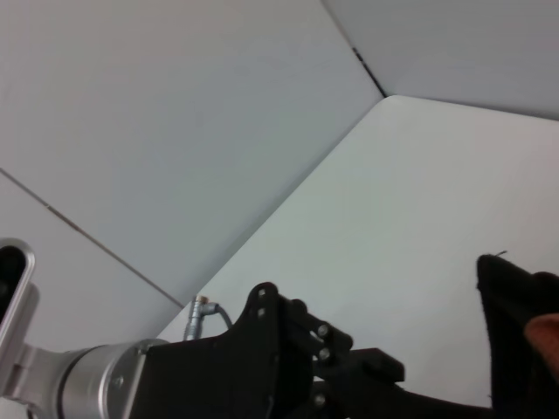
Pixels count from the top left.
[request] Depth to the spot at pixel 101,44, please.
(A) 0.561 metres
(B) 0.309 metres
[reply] A
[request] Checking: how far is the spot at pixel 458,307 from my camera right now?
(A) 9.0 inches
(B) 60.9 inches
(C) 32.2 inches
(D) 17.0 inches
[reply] D
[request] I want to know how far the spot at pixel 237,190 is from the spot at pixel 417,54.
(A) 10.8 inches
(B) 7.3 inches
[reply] A
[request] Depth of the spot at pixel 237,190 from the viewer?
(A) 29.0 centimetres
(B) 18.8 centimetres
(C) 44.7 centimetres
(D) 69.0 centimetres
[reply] D
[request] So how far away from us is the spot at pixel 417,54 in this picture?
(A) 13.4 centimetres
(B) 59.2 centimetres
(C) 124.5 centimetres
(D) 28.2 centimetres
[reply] B
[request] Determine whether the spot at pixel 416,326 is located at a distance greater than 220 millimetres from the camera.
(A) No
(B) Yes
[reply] B
